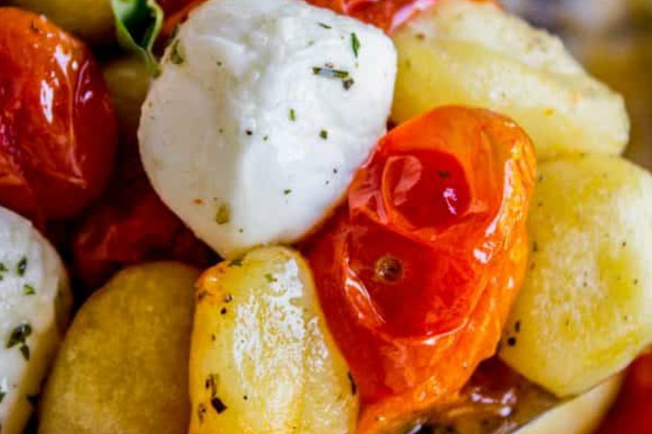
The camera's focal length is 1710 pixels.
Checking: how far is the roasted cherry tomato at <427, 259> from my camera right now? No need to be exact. 0.15m.
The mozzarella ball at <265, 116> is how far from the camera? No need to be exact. 0.15m.
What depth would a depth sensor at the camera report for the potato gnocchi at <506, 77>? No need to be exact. 0.17m.
